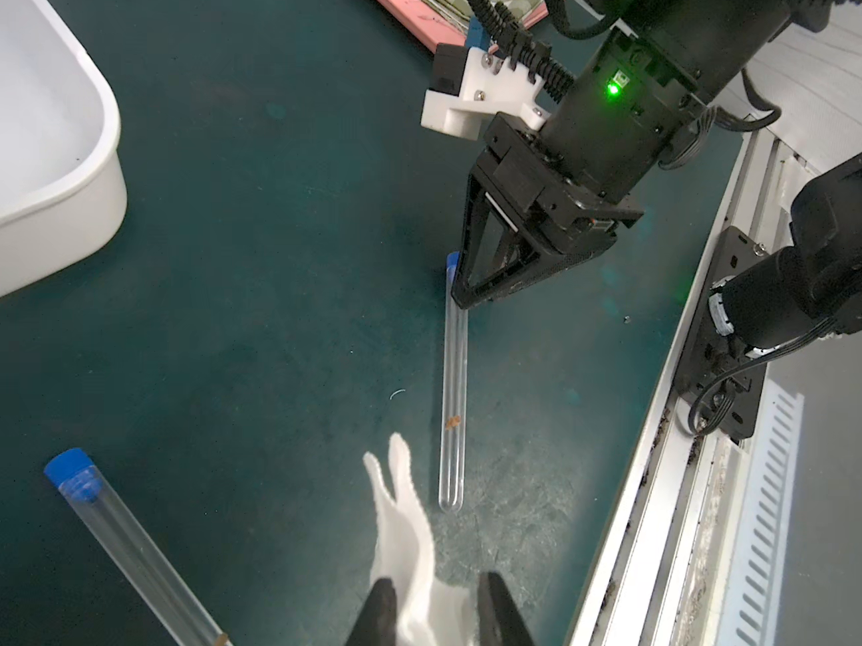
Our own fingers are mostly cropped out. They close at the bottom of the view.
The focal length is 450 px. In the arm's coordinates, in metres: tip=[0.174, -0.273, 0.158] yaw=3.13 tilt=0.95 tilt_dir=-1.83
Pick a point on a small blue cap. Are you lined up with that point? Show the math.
Small blue cap: pixel (70, 462)
Spot straight below the gripper: (438, 606)
Gap right in the image ≈ -0.128 m
Gap up in the image ≈ 0.049 m
Image right, in the arm's axes = (cos(yaw), sin(yaw)) = (cos(3.13), sin(3.13)) = (-1.000, 0.012)
Image up, in the arm's axes = (-sin(yaw), cos(yaw)) = (-0.012, -1.000)
Move = gap right * image right + gap up * image up = -0.128 * (-1.000, 0.012) + 0.049 * (-0.012, -1.000) = (0.127, -0.051) m
Target = tip + move = (0.174, -0.273) + (0.127, -0.051) = (0.301, -0.324) m
Distance to move = sqrt(0.127^2 + (-0.051)^2) = 0.137 m
Lined up (within 0.02 m)? 0.137 >= 0.02, so no
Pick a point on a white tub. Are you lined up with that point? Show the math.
White tub: pixel (16, 100)
Spot straight below the gripper: (438, 606)
Gap right in the image ≈ -0.210 m
Gap up in the image ≈ 0.241 m
Image right, in the arm's axes = (cos(yaw), sin(yaw)) = (cos(3.13), sin(3.13)) = (-1.000, 0.012)
Image up, in the arm's axes = (-sin(yaw), cos(yaw)) = (-0.012, -1.000)
Move = gap right * image right + gap up * image up = -0.210 * (-1.000, 0.012) + 0.241 * (-0.012, -1.000) = (0.207, -0.244) m
Target = tip + move = (0.174, -0.273) + (0.207, -0.244) = (0.381, -0.517) m
Distance to move = sqrt(0.207^2 + (-0.244)^2) = 0.320 m
Lined up (within 0.02 m)? 0.320 >= 0.02, so no
